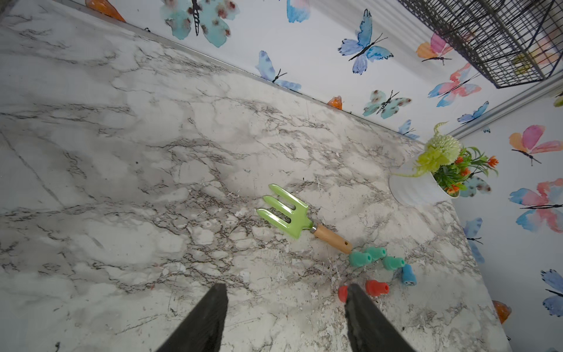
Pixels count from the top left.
Query: Tell me how much farther the gripper must advance to line up with the green garden fork. Measure in centimeters.
Result: 23.1 centimetres
Query: side-to-side offset of the green garden fork from fingertips
Measure in centimeters.
Result: 3.0 centimetres right
